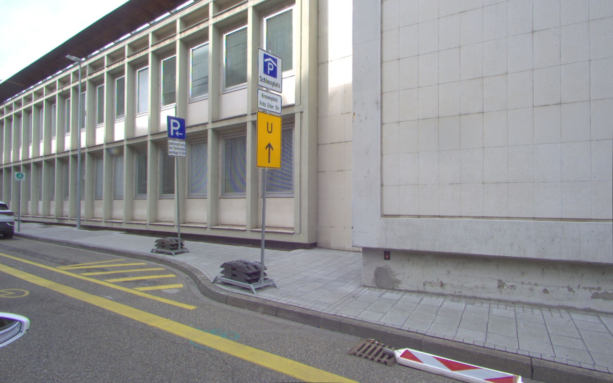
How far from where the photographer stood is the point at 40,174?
69.5 ft

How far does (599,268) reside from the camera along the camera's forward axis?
407cm

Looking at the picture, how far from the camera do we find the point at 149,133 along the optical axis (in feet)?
44.9

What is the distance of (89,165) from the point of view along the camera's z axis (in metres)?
16.8

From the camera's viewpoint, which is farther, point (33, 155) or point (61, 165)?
point (33, 155)

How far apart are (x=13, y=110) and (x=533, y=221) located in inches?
1323

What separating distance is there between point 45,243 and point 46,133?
1176 centimetres

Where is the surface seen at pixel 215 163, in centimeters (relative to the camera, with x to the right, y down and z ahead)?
(-336, -119, 1156)

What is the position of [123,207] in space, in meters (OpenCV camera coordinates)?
(-8.95, 0.50, 15.29)

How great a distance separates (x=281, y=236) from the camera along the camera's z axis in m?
9.63

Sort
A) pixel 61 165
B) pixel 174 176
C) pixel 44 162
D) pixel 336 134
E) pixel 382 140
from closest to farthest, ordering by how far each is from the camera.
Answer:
pixel 382 140 → pixel 336 134 → pixel 174 176 → pixel 61 165 → pixel 44 162

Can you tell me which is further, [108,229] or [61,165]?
[61,165]

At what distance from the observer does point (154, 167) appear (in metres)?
13.7

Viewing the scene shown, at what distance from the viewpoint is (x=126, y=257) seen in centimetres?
918

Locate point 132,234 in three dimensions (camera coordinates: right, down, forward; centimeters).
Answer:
(-751, 152, 1351)

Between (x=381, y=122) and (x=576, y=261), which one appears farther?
(x=381, y=122)

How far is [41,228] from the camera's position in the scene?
16.2m

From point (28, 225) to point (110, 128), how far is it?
27.1ft

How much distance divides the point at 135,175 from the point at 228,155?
5975mm

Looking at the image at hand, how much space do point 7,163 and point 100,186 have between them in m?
14.1

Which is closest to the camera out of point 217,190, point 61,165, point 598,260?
point 598,260

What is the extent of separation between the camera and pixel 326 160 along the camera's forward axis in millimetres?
9415

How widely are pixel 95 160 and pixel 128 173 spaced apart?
3.93 metres
